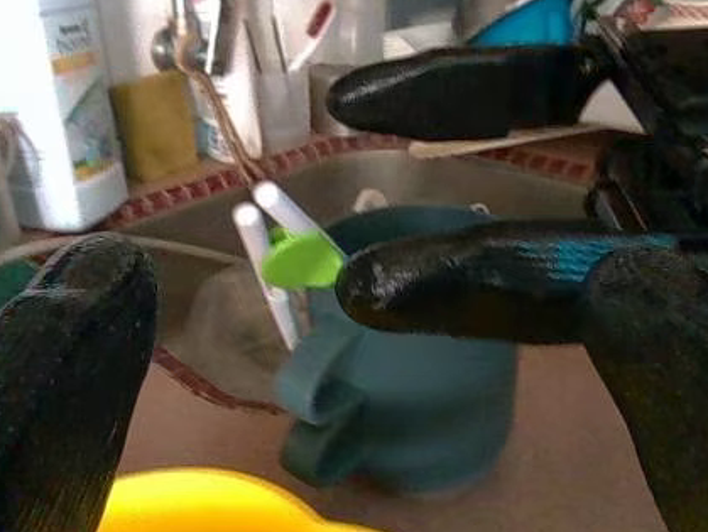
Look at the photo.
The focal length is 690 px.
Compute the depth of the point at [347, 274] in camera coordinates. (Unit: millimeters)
146 mm
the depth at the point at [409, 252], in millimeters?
137 mm
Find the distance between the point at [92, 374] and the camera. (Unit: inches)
2.9 in
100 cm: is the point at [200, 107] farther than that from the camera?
nope
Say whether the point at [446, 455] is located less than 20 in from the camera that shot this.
yep
